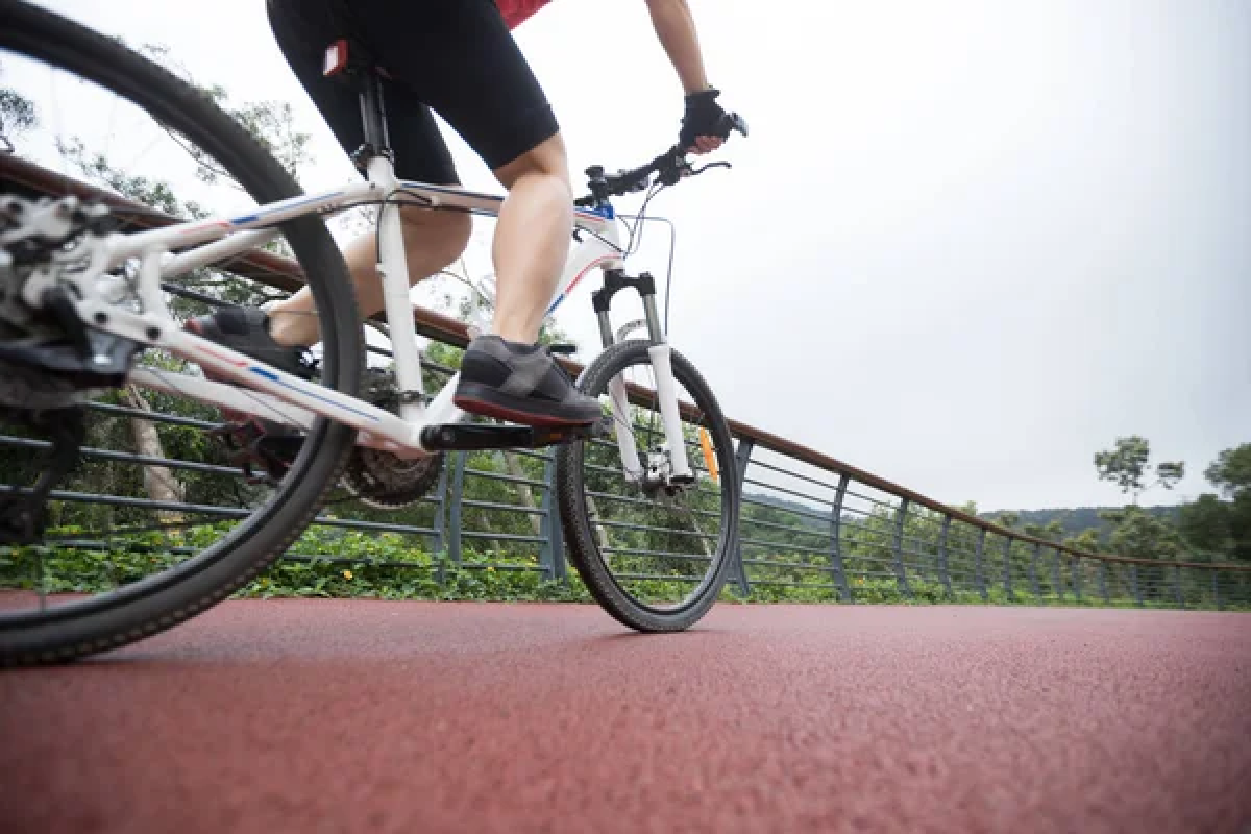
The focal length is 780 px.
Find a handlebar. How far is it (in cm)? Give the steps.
Location: (657, 165)
Edges: (574, 203), (745, 132)
Size in pixels = sqrt((745 - 574)^2 + (203 - 132)^2) = 185 px
True size: about 39.6 cm
Depth = focal length * true size / size in pixels = 780 * 39.6 / 185 = 167.0 cm
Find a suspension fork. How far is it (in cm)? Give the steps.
Location: (661, 378)
Edges: (622, 272), (672, 478)
Size in pixels = sqrt((672 - 622)^2 + (478 - 272)^2) = 212 px
True size: about 46.5 cm
Depth = focal length * true size / size in pixels = 780 * 46.5 / 212 = 171.1 cm
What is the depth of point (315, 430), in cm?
101.4
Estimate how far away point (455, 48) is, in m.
1.097
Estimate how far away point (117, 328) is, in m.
0.861
